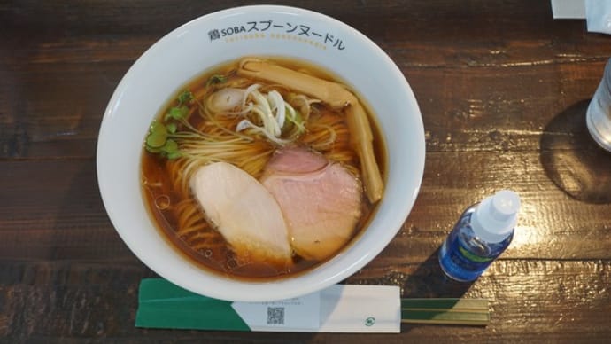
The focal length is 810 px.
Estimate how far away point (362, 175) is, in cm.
51.9
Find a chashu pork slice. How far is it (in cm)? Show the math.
Position in the image: (314, 200)
Opposite edges: (286, 149), (340, 248)
Size in pixels = sqrt((340 - 286)^2 + (248 - 149)^2) = 113 px
Real size: about 7.2 cm
Distance = focal length * real size / size in pixels = 810 * 7.2 / 113 = 51.6 cm
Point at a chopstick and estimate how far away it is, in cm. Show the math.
Position in the image: (445, 311)
Opposite edges: (401, 310), (489, 312)
Size in pixels = sqrt((489 - 401)^2 + (312 - 310)^2) = 88 px
Real size: about 5.6 cm
Distance = focal length * real size / size in pixels = 810 * 5.6 / 88 = 51.5 cm
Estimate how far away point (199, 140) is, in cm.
53.8
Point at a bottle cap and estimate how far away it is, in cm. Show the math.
Position in the image: (496, 216)
Opposite edges: (480, 238), (514, 192)
Size in pixels = sqrt((514 - 480)^2 + (238 - 192)^2) = 57 px
Real size: about 3.3 cm
Distance = focal length * real size / size in pixels = 810 * 3.3 / 57 = 46.9 cm
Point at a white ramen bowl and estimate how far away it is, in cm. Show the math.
Position in the image: (235, 45)
Opposite edges: (97, 165), (416, 104)
Size in pixels = sqrt((416 - 97)^2 + (165 - 104)^2) = 325 px
Real size: about 20.1 cm
Distance = focal length * real size / size in pixels = 810 * 20.1 / 325 = 50.1 cm
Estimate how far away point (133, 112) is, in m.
0.503
